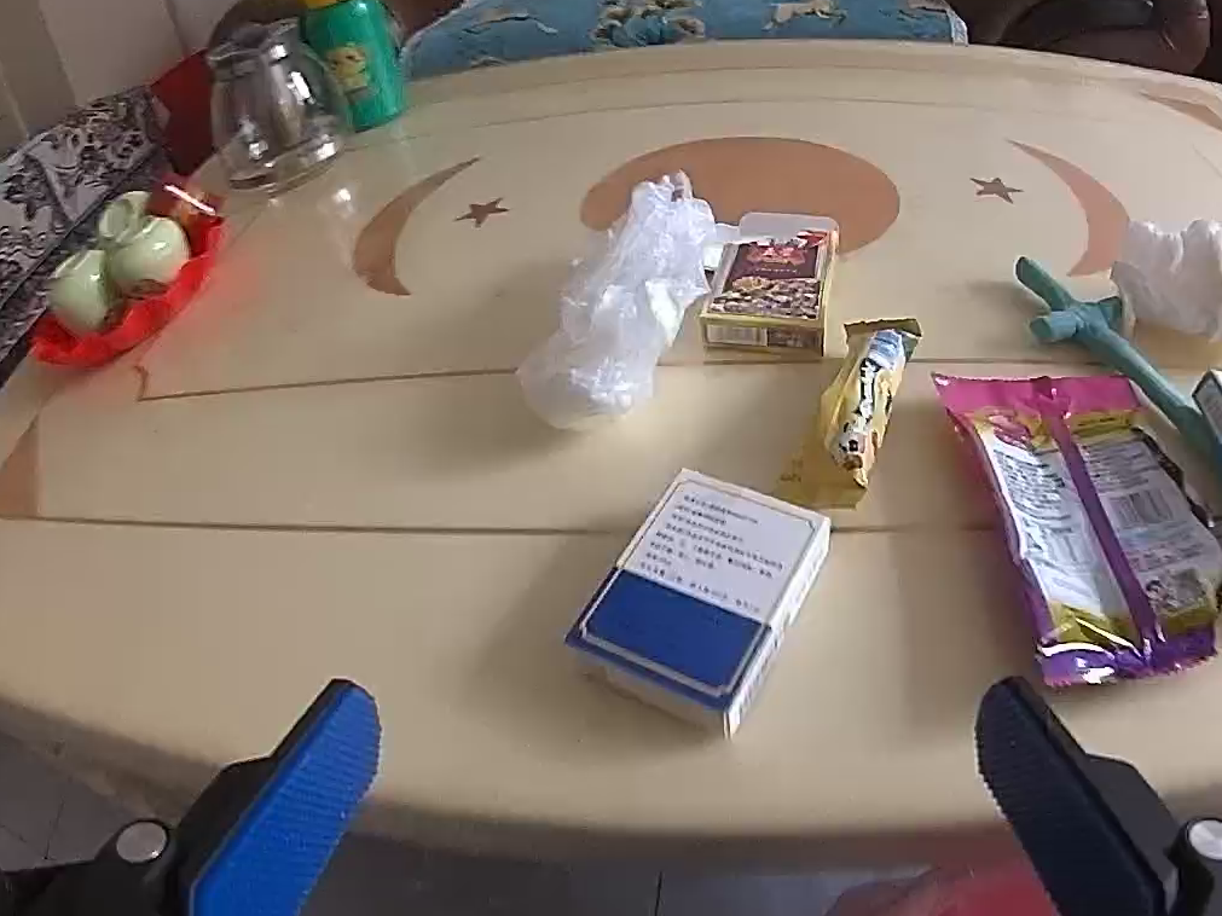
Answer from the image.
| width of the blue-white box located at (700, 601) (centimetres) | 6.4 |
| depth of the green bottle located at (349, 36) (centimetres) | 59.0 |
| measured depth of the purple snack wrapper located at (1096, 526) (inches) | 10.4 |
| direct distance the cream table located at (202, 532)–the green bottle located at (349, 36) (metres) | 0.542 |
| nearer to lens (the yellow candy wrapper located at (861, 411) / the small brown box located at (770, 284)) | yellow candy wrapper |
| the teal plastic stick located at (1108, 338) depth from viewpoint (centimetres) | 32.5 |
